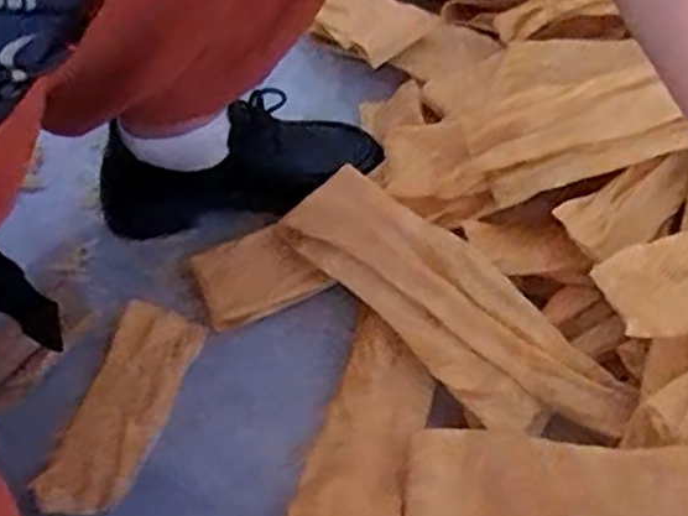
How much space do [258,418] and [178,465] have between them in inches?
2.71

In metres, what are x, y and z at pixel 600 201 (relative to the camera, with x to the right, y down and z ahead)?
(0.198, -0.044, 0.612)

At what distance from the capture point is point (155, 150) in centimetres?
65.8

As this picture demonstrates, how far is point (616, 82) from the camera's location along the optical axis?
632mm

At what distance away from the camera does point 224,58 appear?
561 mm

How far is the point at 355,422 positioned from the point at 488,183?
22.0 cm

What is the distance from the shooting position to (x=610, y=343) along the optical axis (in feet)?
1.988

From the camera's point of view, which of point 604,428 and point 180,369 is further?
point 180,369

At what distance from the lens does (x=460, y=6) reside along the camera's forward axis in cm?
84.6

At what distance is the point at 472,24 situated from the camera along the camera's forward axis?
2.625 feet

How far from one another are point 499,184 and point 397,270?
108 millimetres

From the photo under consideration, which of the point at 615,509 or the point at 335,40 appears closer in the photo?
the point at 615,509

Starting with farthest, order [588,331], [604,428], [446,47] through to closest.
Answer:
[446,47] > [588,331] > [604,428]

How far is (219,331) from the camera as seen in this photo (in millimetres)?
671

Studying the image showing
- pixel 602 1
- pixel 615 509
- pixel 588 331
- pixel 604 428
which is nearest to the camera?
pixel 615 509

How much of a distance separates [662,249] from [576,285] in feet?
0.286

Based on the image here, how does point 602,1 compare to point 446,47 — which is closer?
point 602,1

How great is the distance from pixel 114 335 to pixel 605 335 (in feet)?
1.278

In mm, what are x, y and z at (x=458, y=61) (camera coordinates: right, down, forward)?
(111, -190, 776)

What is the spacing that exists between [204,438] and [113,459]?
6.9 centimetres

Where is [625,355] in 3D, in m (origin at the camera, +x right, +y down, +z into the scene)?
(0.213, 0.074, 0.598)

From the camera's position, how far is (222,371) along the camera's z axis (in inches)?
25.92

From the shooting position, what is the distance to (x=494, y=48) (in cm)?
78.4
